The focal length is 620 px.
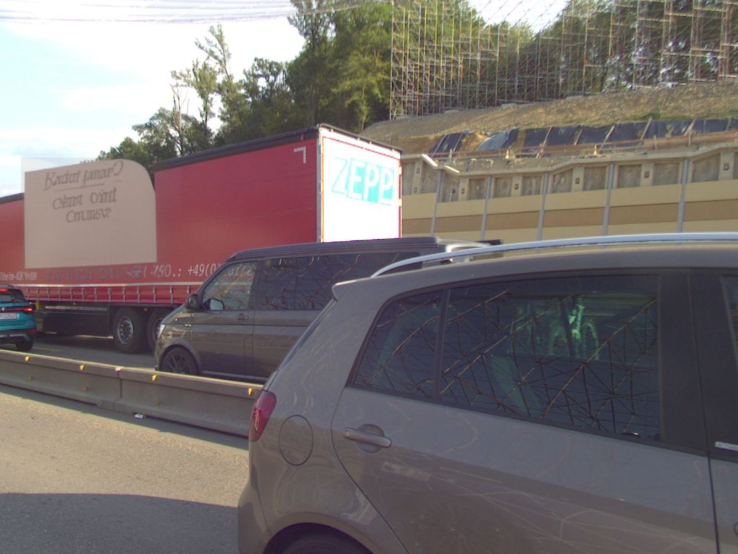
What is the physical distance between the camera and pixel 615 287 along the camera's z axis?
186cm

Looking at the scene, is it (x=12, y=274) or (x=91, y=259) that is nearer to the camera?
(x=91, y=259)

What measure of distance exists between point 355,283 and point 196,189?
32.6 ft

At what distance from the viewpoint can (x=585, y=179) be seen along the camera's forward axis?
5367cm

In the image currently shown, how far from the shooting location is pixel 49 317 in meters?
14.6

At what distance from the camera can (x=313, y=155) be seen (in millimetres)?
10067

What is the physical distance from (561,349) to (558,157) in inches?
2228

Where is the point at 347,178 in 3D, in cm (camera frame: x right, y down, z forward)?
(-39, -163, 1053)

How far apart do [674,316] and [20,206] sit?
57.1 feet

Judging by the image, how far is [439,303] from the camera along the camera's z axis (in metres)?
2.18

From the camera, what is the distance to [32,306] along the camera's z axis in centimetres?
1277

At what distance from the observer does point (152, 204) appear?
12.5 meters

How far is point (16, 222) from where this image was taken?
15.8 metres

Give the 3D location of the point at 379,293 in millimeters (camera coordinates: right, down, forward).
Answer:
(31, 60, 2323)

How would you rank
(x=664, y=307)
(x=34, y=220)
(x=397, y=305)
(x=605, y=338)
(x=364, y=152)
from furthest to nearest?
1. (x=34, y=220)
2. (x=364, y=152)
3. (x=605, y=338)
4. (x=397, y=305)
5. (x=664, y=307)

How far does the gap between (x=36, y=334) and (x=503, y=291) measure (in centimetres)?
1328

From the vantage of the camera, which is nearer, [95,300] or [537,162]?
[95,300]

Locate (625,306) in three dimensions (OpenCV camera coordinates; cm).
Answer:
(67, 7, 175)

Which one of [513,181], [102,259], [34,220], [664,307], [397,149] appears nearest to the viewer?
[664,307]

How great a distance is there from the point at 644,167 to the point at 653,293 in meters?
53.9

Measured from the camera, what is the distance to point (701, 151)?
48.6 meters

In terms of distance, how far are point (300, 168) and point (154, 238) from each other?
13.3 ft

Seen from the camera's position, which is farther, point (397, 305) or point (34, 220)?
point (34, 220)
